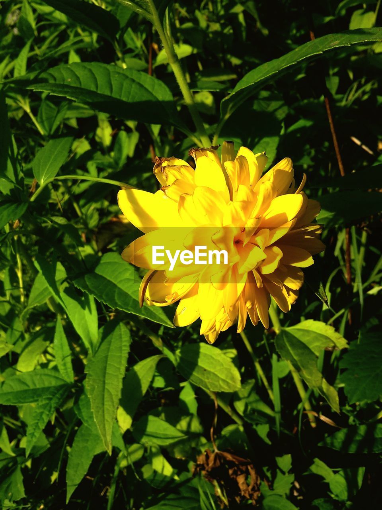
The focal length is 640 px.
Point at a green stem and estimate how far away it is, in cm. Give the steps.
Position in the image: (292, 369)
Edge pixels: (270, 303), (314, 427)
Size in pixels = sqrt((314 - 270)**2 + (427 - 303)**2) = 132 px
Physical size ~ 6.5 cm
Depth = focal length * physical size / size in pixels = 640 * 6.5 / 132 = 31.5 cm
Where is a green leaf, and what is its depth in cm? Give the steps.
Position in the image: (110, 91)
Edge pixels: (12, 82), (174, 106)
Size in pixels = sqrt((174 - 12)**2 + (106 - 82)**2) = 164 px
Physical size ~ 7.1 cm
Depth = focal length * physical size / size in pixels = 640 * 7.1 / 164 = 27.7 cm
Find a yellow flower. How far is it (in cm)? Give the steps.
Position in the image: (229, 227)
Edge pixels: (127, 218), (323, 244)
Size in pixels = sqrt((323 - 127)**2 + (244 - 218)**2) = 198 px
Physical size ~ 7.3 cm
Depth = focal length * physical size / size in pixels = 640 * 7.3 / 198 = 23.6 cm
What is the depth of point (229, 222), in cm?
23.4
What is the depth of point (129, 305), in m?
0.265
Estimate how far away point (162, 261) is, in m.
0.244
